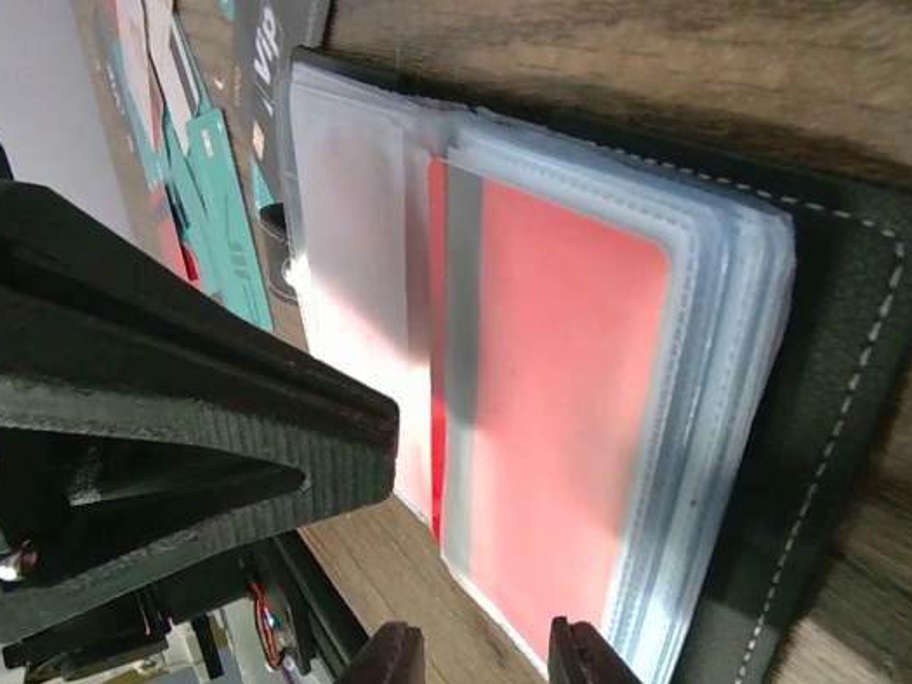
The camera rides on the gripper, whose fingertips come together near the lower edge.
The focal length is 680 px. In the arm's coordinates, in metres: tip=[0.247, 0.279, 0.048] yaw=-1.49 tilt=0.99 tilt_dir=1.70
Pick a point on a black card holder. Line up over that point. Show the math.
Black card holder: pixel (872, 242)
Spot straight below the gripper: (617, 594)
Offset right in the image ~ 0.022 m
Offset up in the image ~ 0.058 m
Image right, in the arm's axes = (cos(yaw), sin(yaw)) = (cos(-1.49), sin(-1.49)) = (0.081, -0.997)
Image up, in the arm's axes = (-sin(yaw), cos(yaw)) = (0.997, 0.081)
Move = offset right * image right + offset up * image up = 0.022 * (0.081, -0.997) + 0.058 * (0.997, 0.081) = (0.060, -0.017) m
Target = tip + move = (0.247, 0.279) + (0.060, -0.017) = (0.307, 0.262) m
Length of the move = sqrt(0.060**2 + (-0.017)**2) = 0.062 m
Lined up before the move (within 0.02 m)? 0.062 >= 0.02, so no
